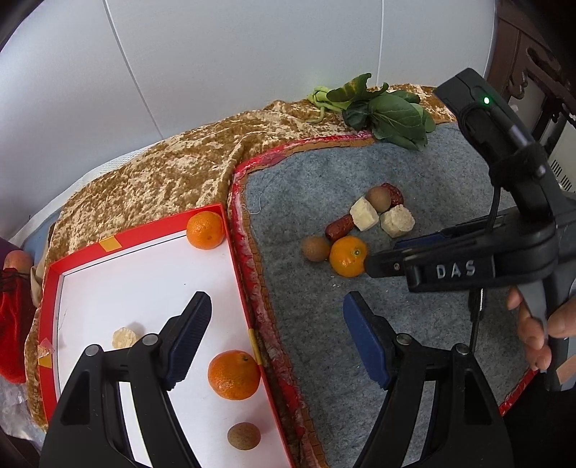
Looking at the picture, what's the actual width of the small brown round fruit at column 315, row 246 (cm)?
2.4 cm.
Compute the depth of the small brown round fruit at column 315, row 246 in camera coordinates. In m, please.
0.179 m.
